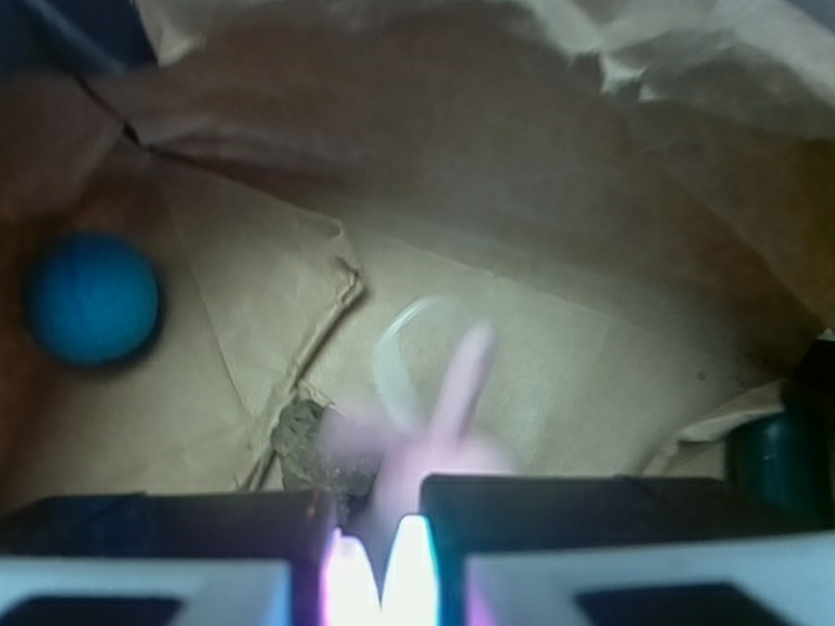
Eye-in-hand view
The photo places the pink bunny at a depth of 173 millimeters.
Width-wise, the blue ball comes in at 39 millimeters.
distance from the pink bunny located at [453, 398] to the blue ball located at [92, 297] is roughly 112 millimeters
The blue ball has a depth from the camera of 156 millimeters.
